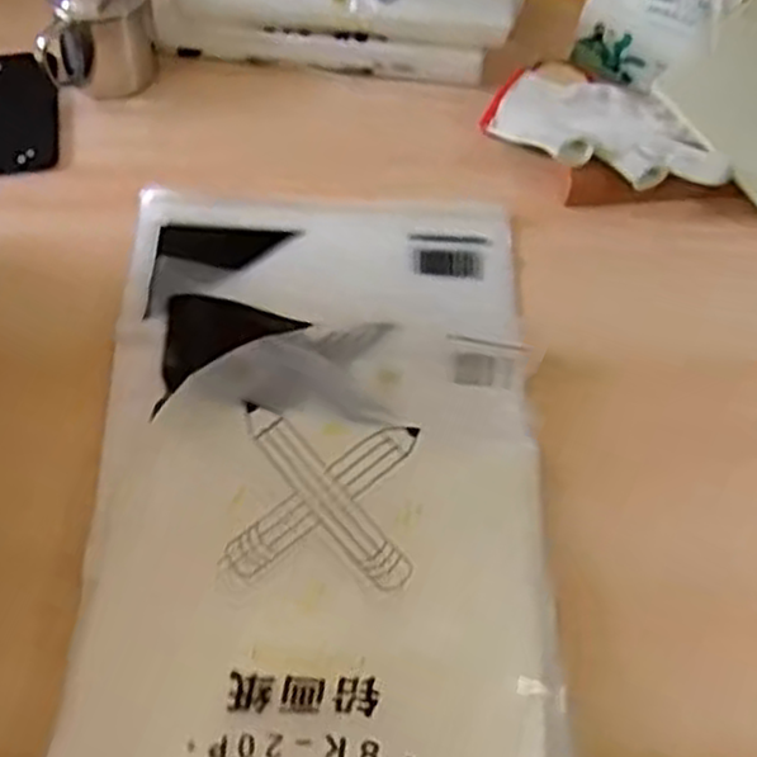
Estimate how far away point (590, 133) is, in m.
0.749
